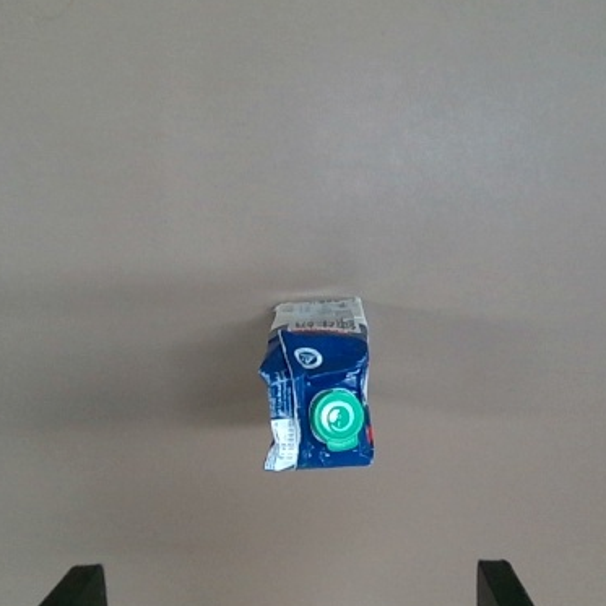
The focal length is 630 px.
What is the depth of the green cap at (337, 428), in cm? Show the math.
Real span ~ 3.6 cm
Edge pixels: (337, 389), (337, 450)
Span in pixels = 450 - 389 = 61 px
Distance = focal length * real span / span in pixels = 630 * 3.6 / 61 = 37.2 cm
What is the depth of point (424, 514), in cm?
60.1
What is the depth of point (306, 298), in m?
0.555
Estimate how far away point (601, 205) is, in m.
0.540
